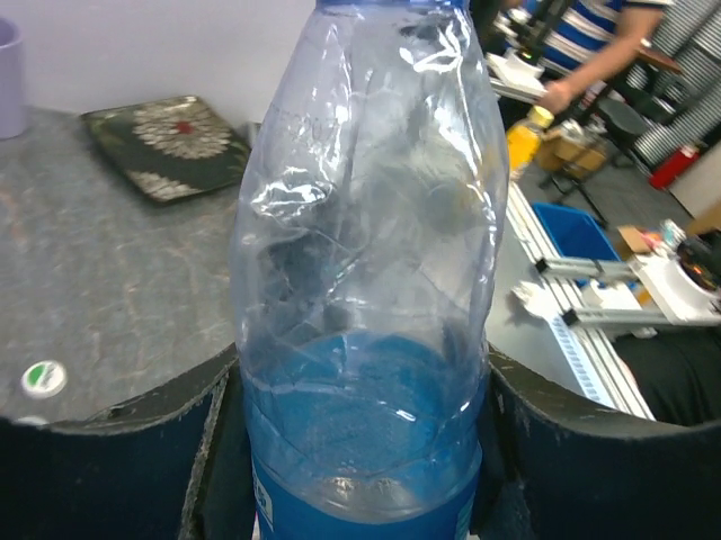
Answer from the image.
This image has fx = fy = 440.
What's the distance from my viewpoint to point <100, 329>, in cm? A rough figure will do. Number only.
46
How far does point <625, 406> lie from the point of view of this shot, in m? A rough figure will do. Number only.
0.69
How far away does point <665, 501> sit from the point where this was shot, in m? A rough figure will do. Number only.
0.03
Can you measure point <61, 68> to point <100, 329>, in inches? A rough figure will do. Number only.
17
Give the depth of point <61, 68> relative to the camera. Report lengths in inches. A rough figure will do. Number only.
25
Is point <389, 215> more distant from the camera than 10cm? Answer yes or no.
No
